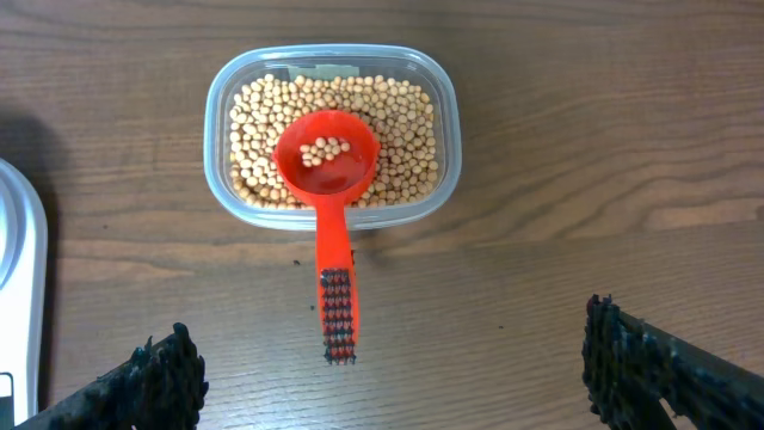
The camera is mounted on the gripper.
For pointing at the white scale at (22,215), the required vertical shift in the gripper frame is down.
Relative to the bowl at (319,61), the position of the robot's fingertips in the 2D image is lower.
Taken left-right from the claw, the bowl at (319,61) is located 4 cm left.
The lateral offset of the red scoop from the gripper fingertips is 3 cm left.
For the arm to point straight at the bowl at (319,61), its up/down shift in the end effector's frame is 6 cm up.
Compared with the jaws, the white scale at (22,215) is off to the left.
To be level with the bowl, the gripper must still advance 20 cm.
